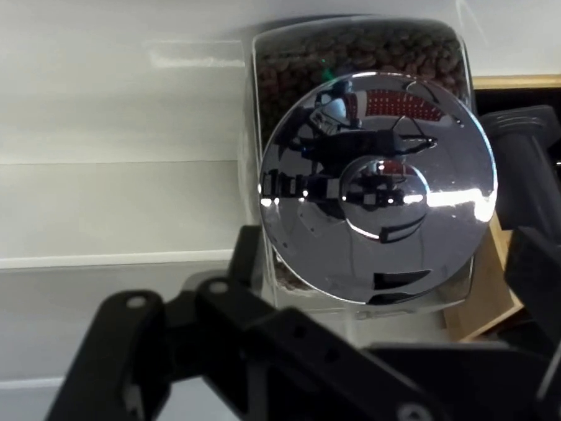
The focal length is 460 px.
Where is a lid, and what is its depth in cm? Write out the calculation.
Location: (378, 176)
Endpoints: (260, 177), (494, 198)
Size in the image = sqrt((494 - 260)^2 + (198 - 177)^2) = 235 px
Real size ≈ 12.5 cm
Depth = focal length * real size / size in the image = 460 * 12.5 / 235 = 24.5 cm
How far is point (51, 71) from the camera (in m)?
0.351
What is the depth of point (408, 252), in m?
0.236
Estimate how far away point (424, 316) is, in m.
0.405
